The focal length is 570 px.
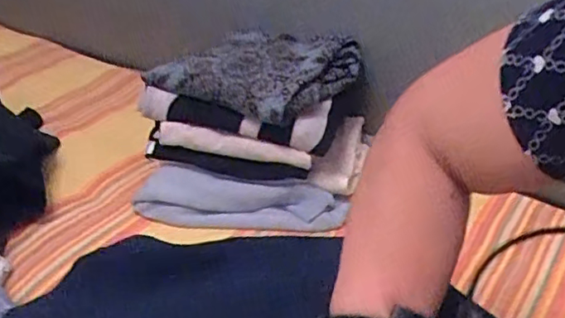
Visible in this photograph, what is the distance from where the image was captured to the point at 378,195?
1.118 ft

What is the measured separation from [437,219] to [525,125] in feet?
0.264

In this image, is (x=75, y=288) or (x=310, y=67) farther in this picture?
(x=310, y=67)

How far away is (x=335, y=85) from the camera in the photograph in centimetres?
68.6

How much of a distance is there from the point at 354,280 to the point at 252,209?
0.361 m

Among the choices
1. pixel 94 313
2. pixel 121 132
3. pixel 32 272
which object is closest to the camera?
pixel 94 313

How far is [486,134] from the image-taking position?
0.322 metres

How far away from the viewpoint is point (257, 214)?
0.692 meters

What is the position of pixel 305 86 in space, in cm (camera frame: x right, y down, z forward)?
(2.6, -8.3, 65.4)

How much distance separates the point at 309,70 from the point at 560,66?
42.9 centimetres

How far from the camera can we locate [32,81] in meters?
0.856

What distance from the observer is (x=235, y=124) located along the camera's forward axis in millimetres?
665

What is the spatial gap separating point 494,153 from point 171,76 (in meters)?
0.455

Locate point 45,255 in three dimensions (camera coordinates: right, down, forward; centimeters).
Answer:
(-27.1, 11.0, 64.8)

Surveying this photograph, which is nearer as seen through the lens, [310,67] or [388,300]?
[388,300]

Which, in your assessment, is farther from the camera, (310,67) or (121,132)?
(121,132)

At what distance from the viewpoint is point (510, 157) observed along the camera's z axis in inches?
12.70

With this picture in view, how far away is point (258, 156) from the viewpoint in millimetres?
678

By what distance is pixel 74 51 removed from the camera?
3.466 ft

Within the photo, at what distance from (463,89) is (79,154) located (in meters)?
0.646

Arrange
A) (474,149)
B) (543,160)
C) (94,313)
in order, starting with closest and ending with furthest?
(543,160) → (474,149) → (94,313)

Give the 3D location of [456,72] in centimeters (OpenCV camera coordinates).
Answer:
(10.1, -5.0, 32.8)

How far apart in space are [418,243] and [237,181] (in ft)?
1.254
